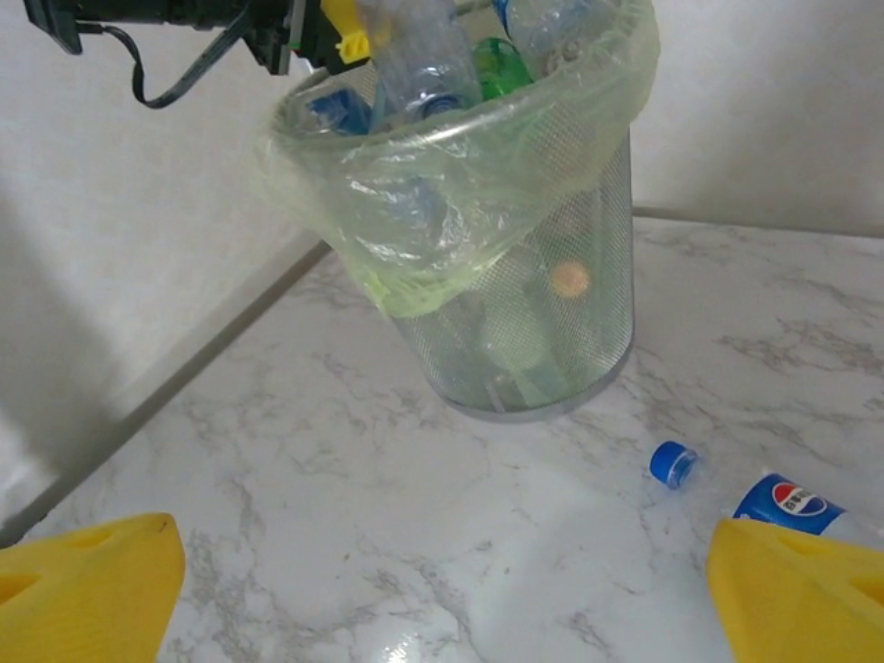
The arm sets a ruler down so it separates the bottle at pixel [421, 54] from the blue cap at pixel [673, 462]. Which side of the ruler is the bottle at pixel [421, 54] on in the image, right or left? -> Left
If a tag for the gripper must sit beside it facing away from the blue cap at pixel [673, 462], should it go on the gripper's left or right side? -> Left
